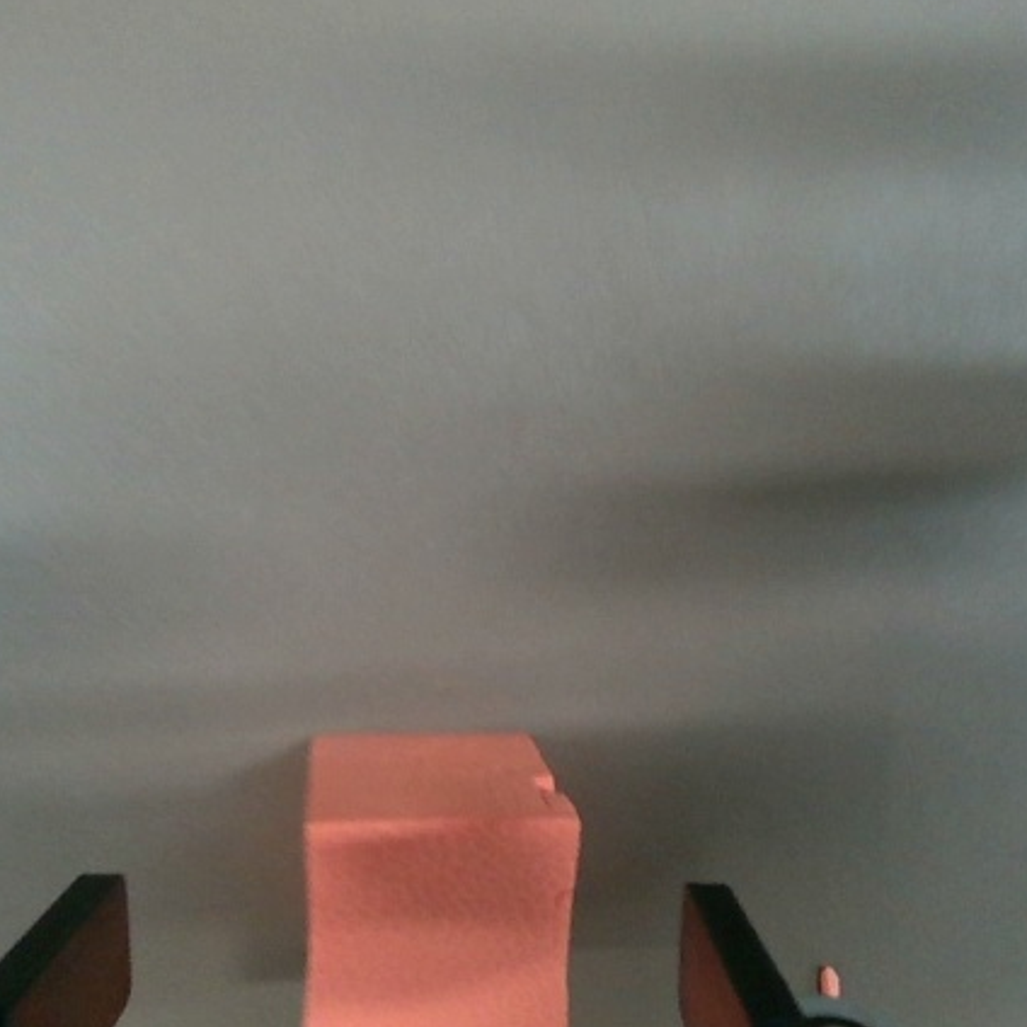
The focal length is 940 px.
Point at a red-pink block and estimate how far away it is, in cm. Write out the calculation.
Pixel: (444, 839)
Edge pixels: (309, 904), (571, 910)
Span in pixels = √((571 - 309)² + (910 - 904)²) = 262 px
Real span ≈ 5.5 cm
Distance = focal length × real span / span in pixels = 940 × 5.5 / 262 = 19.7 cm
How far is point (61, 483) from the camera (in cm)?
23.5
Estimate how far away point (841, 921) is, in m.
0.276
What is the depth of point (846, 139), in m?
0.248
